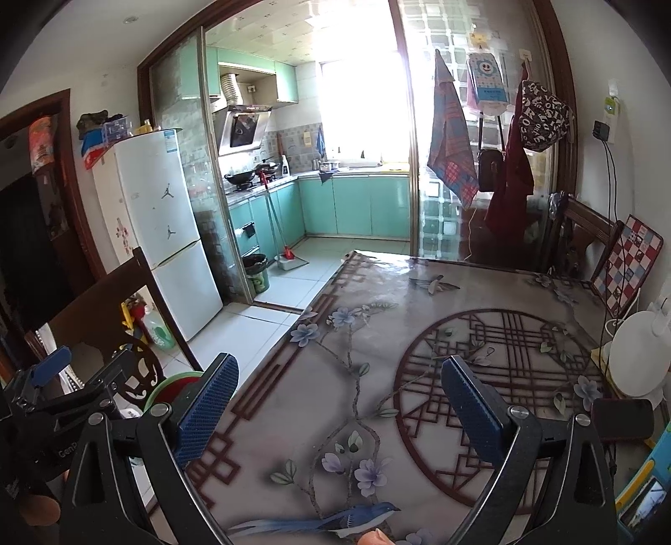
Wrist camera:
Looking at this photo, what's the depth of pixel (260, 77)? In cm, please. 220.8
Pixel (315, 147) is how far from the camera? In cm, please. 300.4
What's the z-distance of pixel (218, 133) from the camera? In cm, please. 203.0
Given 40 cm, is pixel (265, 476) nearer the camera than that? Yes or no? yes
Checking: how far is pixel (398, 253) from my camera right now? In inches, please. 97.9
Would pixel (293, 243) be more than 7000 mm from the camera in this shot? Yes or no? no
